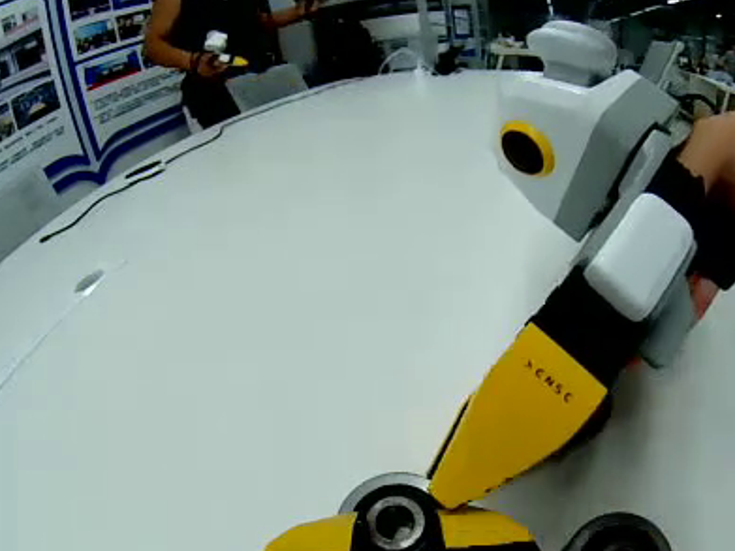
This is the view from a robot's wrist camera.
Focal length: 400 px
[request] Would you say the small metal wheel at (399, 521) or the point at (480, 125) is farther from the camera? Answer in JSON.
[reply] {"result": "point at (480, 125)"}
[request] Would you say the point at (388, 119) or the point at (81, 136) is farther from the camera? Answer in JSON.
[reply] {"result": "point at (81, 136)"}
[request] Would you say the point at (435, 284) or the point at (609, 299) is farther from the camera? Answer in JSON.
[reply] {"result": "point at (435, 284)"}
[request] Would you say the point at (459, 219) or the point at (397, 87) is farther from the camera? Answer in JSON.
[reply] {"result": "point at (397, 87)"}
